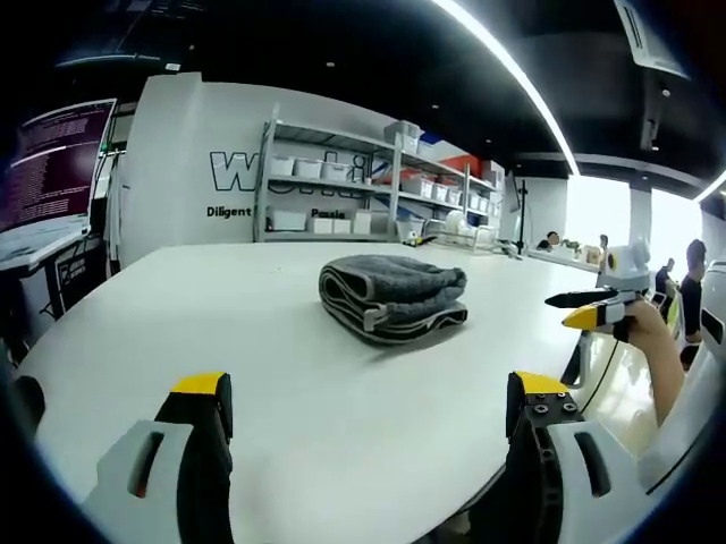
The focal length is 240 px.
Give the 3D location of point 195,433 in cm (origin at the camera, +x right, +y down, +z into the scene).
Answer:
(-6.6, 6.2, 5.8)

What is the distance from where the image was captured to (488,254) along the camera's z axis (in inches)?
55.43

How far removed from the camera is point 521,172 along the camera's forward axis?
5.185 metres

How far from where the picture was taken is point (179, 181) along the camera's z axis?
185.4 centimetres

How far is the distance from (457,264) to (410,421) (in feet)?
2.703

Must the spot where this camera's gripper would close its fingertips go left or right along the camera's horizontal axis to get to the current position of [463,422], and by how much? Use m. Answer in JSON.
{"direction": "right", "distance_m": 0.077}

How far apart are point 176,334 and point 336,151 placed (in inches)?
123.58

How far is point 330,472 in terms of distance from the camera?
10.5 centimetres

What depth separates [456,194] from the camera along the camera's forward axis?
355.6 centimetres

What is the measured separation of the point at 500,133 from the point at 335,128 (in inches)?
121.35

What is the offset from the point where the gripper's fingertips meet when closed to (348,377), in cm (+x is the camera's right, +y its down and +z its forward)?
(-1.5, 4.8, 8.1)

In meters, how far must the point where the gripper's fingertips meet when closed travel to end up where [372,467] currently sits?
0.072

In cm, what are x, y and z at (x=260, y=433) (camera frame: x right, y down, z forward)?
(-7.4, 11.2, 12.5)

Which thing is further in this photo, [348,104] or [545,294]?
[348,104]

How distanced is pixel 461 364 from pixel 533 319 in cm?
24.6

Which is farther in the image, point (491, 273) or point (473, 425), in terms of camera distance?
point (491, 273)

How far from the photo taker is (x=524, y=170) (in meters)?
5.084

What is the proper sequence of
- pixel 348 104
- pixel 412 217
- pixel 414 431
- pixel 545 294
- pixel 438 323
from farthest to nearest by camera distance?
1. pixel 412 217
2. pixel 348 104
3. pixel 545 294
4. pixel 438 323
5. pixel 414 431

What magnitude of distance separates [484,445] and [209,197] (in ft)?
9.452

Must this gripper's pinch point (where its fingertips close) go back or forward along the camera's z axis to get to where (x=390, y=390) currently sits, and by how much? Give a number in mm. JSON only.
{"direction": "forward", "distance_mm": 67}

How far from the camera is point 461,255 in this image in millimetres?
1231

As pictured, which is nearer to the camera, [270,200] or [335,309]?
[335,309]

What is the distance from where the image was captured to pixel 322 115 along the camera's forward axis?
8.688 feet

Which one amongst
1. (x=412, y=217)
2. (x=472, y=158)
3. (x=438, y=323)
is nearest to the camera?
(x=438, y=323)

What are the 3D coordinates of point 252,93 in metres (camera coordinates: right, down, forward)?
(-1.404, -2.159, 2.064)

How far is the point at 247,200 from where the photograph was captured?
2417mm

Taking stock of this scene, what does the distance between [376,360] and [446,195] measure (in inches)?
143.36
